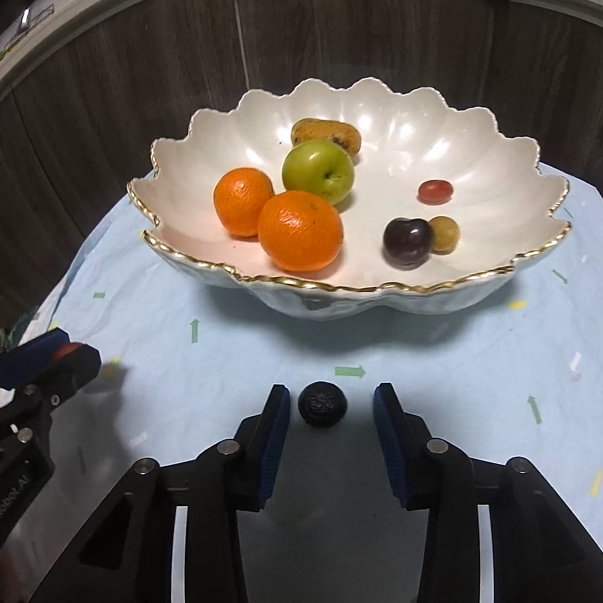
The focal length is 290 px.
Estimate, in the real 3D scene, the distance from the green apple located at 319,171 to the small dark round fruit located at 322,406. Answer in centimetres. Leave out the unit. 13.2
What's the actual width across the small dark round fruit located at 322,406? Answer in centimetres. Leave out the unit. 2.1
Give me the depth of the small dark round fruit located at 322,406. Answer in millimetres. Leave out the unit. 119
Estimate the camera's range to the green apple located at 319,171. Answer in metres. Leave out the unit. 0.160
